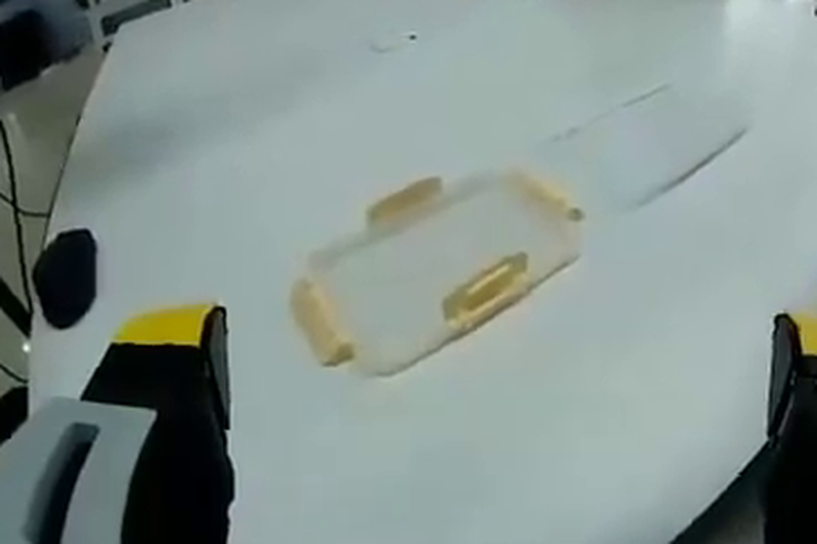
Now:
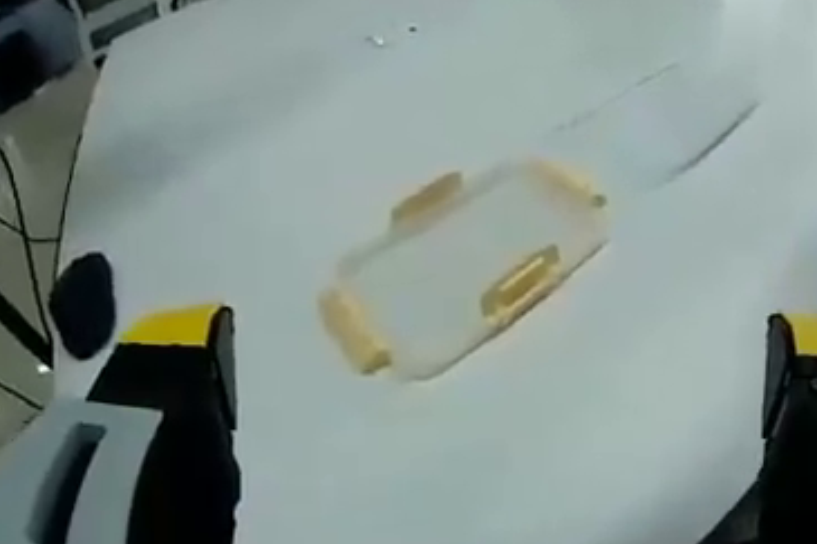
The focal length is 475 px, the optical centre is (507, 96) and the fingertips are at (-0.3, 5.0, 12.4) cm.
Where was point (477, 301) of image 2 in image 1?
[440, 303]
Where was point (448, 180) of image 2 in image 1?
[428, 184]
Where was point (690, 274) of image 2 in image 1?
[662, 293]
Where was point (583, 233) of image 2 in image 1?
[555, 245]
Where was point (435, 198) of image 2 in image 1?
[413, 199]
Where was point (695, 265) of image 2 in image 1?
[667, 284]
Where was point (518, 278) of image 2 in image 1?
[484, 284]
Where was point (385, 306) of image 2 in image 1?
[355, 302]
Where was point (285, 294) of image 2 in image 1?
[261, 285]
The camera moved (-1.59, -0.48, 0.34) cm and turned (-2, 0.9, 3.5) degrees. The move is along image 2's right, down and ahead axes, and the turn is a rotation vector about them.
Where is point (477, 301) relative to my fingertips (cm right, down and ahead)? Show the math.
In image 1: (440, 303)
Lens distortion: too large to triangulate
Estimated depth ≈ 27.2 cm
Right of the camera ≈ -1.8 cm
Down from the camera ≈ 12.5 cm
Offset = (right, down, depth) - fingertips = (-1.8, 12.5, 27.2) - (-0.3, 5.0, 12.4) = (-1.5, 7.5, 14.8) cm
Between the fingers? no
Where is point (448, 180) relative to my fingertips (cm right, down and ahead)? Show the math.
In image 1: (428, 184)
Lens distortion: small
Without the rotation = (428, 184) rotated by (2, -0.9, -3.5) degrees = (426, 172)
Shift in x = 426 - 448 = -22 px
Pixels from centre = 426 - 507 = -81 px
Depth = (focal length * move right - pixels from centre * move ahead) / shift = (475 * (-1.59) - (-81) * 0.34) / (-22) = (-755.25 - (-27.54)) / (-22) = -727.71 / (-22) = 33.1 cm
Right of the camera = (x - centre x) * depth / focal length = (448 - 507) * 33.1 / 475 = -4.1 cm
Down from the camera = (y - centre y) * depth / focal length = (180 - 96) * 33.1 / 475 = 5.9 cm
Offset = (right, down, depth) - fingertips = (-4.1, 5.9, 33.1) - (-0.3, 5.0, 12.4) = (-3.8, 0.9, 20.7) cm
Between the fingers? no
